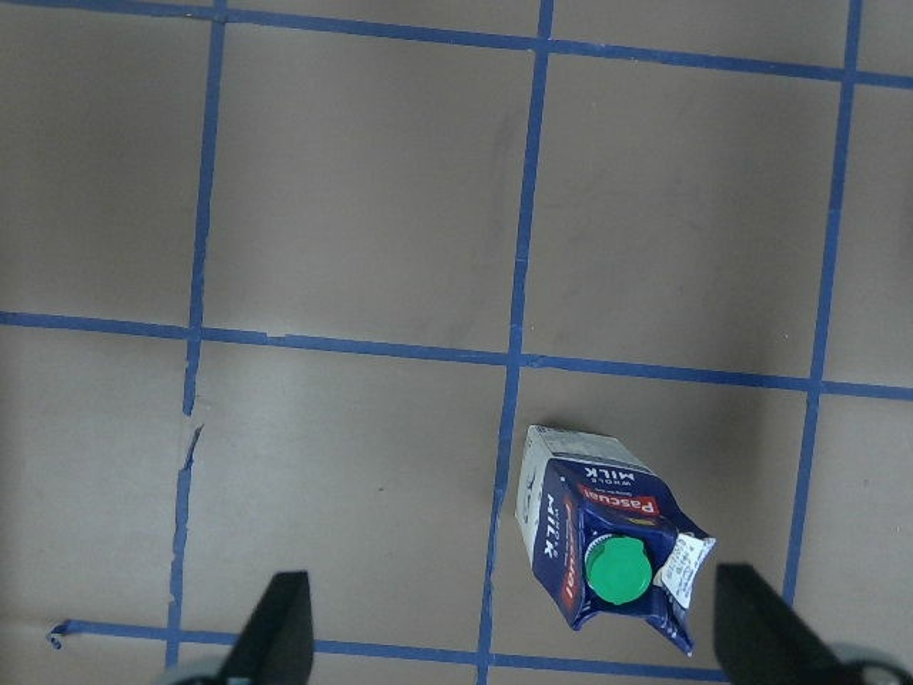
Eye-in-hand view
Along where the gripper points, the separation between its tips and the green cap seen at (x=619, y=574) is 0.160 m.
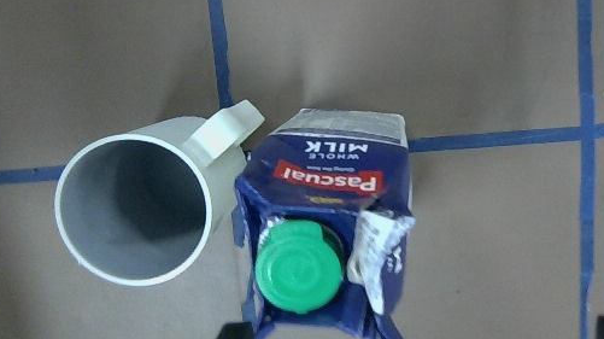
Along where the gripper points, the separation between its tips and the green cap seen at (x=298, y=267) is 0.033 m.
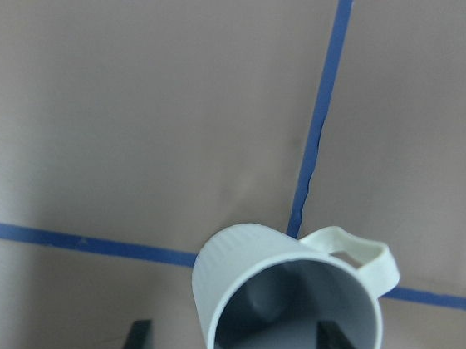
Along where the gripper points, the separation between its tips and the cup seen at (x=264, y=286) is 0.139 m.
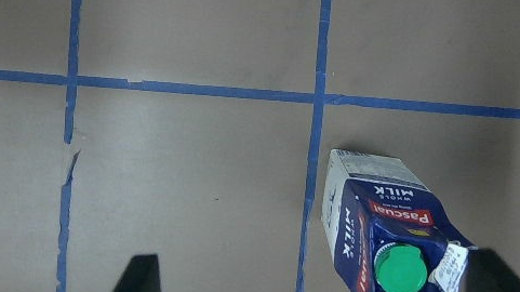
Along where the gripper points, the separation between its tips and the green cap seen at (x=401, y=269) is 0.148 m.
